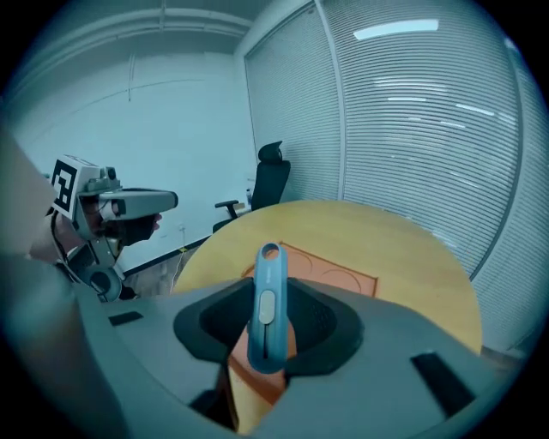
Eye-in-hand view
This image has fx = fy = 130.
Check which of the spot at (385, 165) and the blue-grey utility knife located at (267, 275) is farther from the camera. spot at (385, 165)
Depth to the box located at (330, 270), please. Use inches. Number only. 9.6
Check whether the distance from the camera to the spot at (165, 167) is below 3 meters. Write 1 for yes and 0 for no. 1
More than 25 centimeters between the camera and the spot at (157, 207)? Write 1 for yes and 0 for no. 0
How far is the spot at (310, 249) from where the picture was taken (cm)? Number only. 40.6
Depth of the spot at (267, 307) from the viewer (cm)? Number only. 9.2
